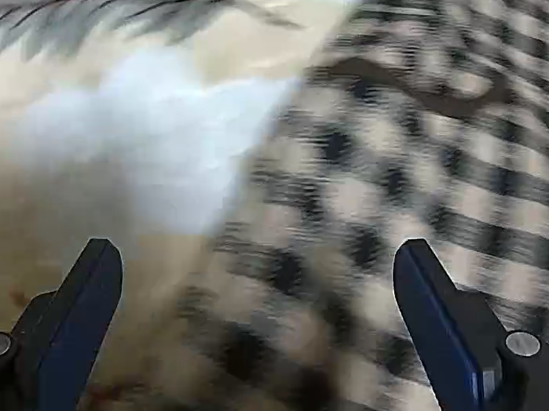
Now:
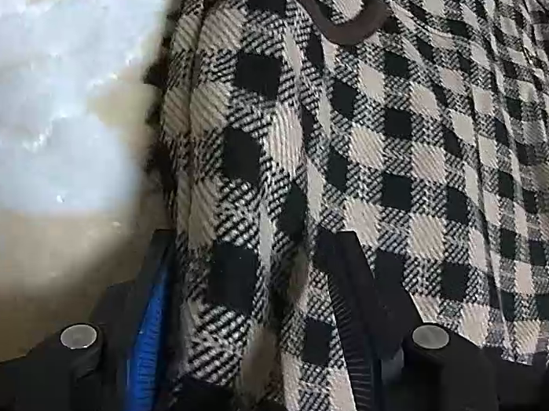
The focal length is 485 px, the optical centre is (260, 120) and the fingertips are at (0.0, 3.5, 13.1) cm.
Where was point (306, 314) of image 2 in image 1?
[382, 328]
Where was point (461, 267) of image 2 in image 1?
out of view
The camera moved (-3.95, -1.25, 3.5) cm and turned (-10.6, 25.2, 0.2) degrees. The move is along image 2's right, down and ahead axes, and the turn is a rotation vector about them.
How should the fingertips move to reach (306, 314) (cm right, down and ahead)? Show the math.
Match in image 1: (382, 328)
Lens distortion: noticeable, but triangulation still works here
Corrected for the turn = (382, 328) rotated by (10.6, -25.2, -0.2) degrees = (164, 226)
Disparity in x = 164 − 306 = -142 px
Pixels from centre = 164 − 260 = -96 px
Depth = (focal length × move right − pixels from centre × move ahead) / disparity = (485 × (-3.95) − (-96) × 3.5) / (-142) = (-1915.75 − (-336)) / (-142) = -1579.75 / (-142) = 11.1 cm
Right of the camera ≈ 1.1 cm
Down from the camera ≈ 4.7 cm
Offset = (right, down, depth) − fingertips = (1.1, 4.7, 11.1) − (0.0, 3.5, 13.1) = (1.1, 1.2, -2.0) cm
Is that point where the fingertips would close? yes
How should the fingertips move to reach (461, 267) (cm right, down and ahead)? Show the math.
Match in image 1: out of view, so can't triangulate
Estimated depth ≈ 15.9 cm
Right of the camera ≈ 7.3 cm
Down from the camera ≈ 5.3 cm
Offset = (right, down, depth) − fingertips = (7.3, 5.3, 15.9) − (0.0, 3.5, 13.1) = (7.3, 1.8, 2.8) cm
Is that point where the fingertips would close? no
